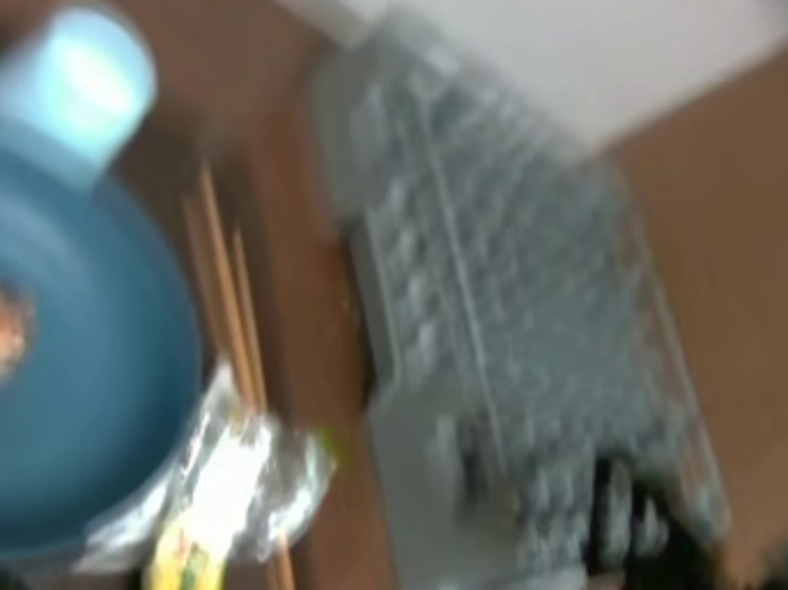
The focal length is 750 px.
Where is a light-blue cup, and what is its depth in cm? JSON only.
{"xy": [56, 104], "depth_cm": 35.3}
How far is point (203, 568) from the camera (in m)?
0.388
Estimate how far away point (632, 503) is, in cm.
42.3
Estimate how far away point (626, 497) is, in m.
0.426
